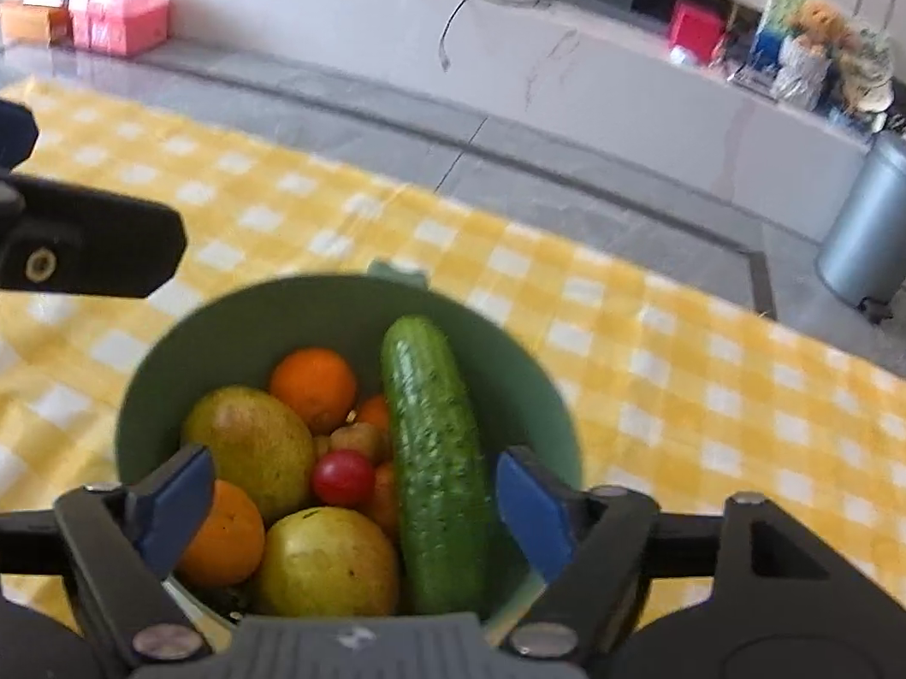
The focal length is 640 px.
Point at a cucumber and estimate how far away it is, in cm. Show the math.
Position in the image: (436, 463)
Edges: (394, 470), (487, 460)
Size in pixels = √((487 − 394)² + (470 − 460)²) = 94 px
Physical size ≈ 3.9 cm
Distance from the camera = focal length × physical size ÷ size in pixels = 640 × 3.9 ÷ 94 = 26.6 cm
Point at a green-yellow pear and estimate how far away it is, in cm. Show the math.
Position in the image: (246, 439)
Edges: (203, 397), (309, 491)
Size in pixels = √((309 − 203)² + (491 − 397)²) = 142 px
Physical size ≈ 6.3 cm
Distance from the camera = focal length × physical size ÷ size in pixels = 640 × 6.3 ÷ 142 = 28.4 cm
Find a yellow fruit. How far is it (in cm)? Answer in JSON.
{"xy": [329, 563], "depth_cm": 23.2}
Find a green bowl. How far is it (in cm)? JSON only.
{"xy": [547, 404], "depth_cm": 28.3}
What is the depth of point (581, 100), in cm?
151.2
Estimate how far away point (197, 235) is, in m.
0.469
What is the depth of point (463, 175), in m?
1.406
